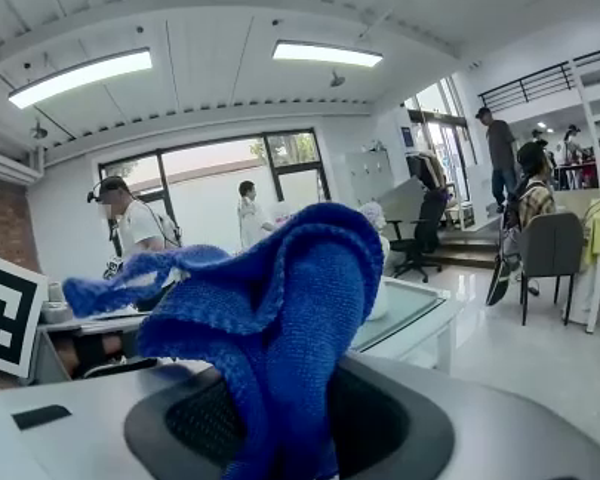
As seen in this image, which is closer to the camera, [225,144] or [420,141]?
[225,144]

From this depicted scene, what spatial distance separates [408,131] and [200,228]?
426.5cm

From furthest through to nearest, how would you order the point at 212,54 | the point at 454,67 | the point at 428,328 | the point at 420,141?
the point at 420,141
the point at 454,67
the point at 212,54
the point at 428,328

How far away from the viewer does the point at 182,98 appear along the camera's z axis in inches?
91.66

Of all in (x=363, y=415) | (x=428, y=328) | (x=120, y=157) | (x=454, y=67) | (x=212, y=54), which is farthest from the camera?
(x=120, y=157)

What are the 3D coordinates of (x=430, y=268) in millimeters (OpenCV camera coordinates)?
(1743, 379, 2740)

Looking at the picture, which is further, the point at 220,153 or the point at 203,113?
the point at 220,153

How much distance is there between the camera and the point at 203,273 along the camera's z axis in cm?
8.6

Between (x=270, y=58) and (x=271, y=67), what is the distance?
0.563 ft

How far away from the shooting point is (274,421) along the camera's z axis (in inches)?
2.84

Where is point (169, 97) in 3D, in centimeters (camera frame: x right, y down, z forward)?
(-155.2, -172.6, 220.0)

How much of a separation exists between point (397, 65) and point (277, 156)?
7.417 feet

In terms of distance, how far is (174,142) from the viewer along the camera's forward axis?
286.7 centimetres

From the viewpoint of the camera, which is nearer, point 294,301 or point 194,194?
point 294,301

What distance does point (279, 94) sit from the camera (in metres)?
2.876

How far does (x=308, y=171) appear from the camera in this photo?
12.391 feet

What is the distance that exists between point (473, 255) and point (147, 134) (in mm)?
4519

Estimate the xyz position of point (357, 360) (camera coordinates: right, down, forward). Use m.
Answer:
(0.023, 0.048, 0.080)

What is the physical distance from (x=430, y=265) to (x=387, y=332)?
267.6cm

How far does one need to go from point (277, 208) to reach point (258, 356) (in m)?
2.971

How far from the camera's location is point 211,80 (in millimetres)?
2179

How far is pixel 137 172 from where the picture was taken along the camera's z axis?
276.2cm

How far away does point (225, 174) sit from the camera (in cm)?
327.9
